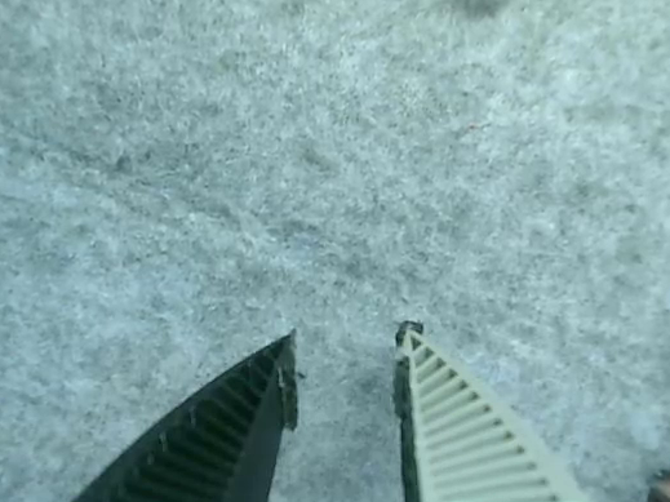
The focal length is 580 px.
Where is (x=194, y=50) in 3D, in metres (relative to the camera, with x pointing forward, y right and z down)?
(0.140, -0.034, -0.048)

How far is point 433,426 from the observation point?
0.09m

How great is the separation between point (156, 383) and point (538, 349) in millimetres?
92

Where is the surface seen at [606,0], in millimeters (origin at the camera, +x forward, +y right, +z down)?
(141, 64, -59)

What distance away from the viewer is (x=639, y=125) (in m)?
0.14

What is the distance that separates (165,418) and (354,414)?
0.05 metres

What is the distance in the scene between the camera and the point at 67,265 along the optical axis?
0.14 meters

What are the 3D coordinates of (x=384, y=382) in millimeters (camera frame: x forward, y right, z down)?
(139, 12, 32)

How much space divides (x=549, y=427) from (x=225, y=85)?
0.369 ft

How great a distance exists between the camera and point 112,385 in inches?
5.47

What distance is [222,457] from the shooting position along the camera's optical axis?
0.10 m

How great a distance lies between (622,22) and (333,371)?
10.7 centimetres

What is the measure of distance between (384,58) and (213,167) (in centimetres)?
4.8

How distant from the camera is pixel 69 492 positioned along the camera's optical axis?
138mm

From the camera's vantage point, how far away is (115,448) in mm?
139

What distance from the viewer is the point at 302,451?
139mm

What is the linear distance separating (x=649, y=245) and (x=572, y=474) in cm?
5.7

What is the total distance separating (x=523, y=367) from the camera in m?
0.14
